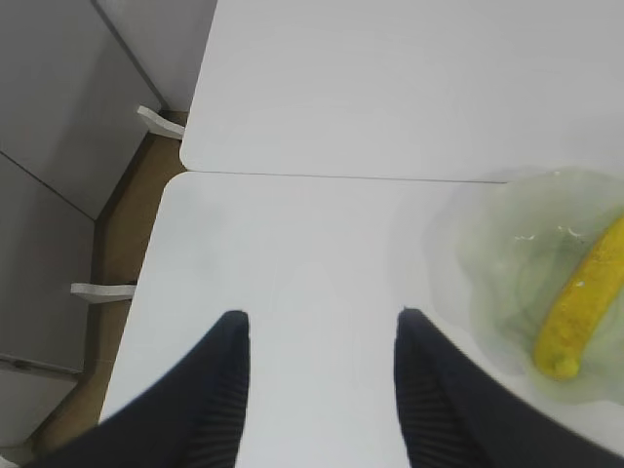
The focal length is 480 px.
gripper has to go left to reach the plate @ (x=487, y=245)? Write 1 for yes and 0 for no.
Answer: 0
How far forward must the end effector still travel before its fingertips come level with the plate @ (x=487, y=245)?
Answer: Around 33.9 centimeters.
